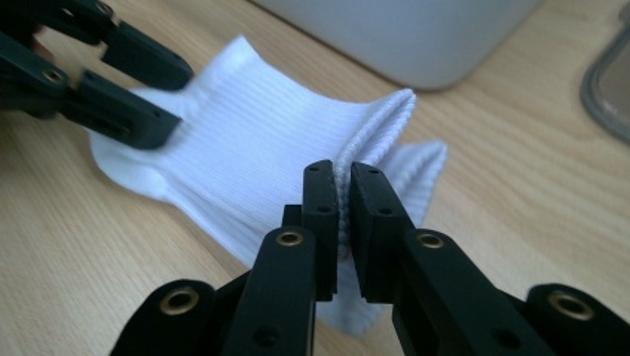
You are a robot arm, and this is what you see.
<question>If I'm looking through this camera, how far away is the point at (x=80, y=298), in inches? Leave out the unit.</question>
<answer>5.0</answer>
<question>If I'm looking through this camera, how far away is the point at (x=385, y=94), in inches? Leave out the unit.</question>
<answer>7.2</answer>
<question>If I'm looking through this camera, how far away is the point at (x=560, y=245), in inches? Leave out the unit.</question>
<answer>5.4</answer>
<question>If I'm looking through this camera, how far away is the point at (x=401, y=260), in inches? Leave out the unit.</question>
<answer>2.8</answer>
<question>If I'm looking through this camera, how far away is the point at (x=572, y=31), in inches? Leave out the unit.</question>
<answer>8.2</answer>
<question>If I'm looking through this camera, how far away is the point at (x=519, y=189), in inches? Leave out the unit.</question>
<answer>6.0</answer>
